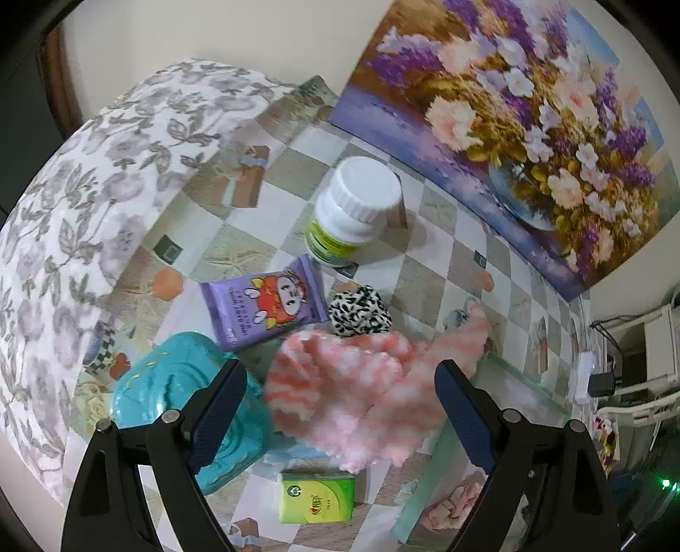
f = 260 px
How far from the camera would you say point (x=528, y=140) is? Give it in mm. 236
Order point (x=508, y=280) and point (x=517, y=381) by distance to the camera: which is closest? point (x=517, y=381)
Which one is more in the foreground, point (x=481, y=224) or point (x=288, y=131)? point (x=288, y=131)
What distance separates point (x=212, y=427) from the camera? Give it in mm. 73
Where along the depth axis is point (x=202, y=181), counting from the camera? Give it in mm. 221
